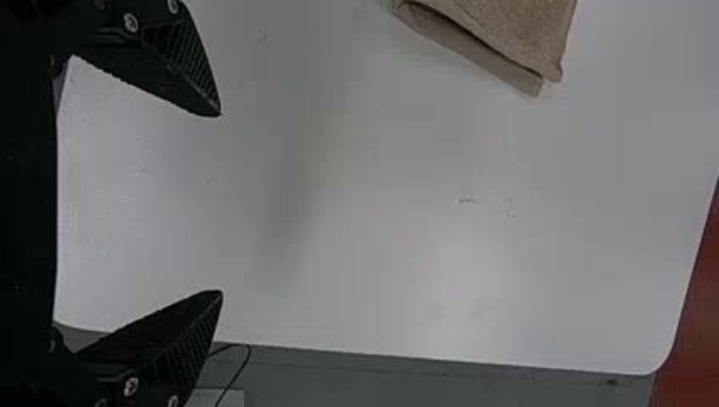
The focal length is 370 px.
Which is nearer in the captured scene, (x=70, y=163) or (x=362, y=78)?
(x=70, y=163)

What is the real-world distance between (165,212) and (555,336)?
36.2 cm

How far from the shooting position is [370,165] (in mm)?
278

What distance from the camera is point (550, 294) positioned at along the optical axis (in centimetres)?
35.2

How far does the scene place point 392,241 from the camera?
11.43 inches

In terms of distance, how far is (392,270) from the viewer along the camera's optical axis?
29.4cm

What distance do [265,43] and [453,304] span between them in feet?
0.82

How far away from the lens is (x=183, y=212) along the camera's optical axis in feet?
0.79

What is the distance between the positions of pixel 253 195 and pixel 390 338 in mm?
158

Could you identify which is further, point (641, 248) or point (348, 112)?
point (641, 248)

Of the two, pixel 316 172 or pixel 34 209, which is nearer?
pixel 34 209

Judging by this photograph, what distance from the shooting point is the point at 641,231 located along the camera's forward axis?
0.39m

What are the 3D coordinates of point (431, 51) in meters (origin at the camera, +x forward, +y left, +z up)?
(0.283, -0.051, 0.116)

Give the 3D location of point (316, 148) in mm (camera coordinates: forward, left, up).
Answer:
(263, 35, 38)

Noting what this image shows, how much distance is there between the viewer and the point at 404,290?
299mm

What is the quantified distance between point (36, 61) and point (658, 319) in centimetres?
54.8

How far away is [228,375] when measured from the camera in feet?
3.45
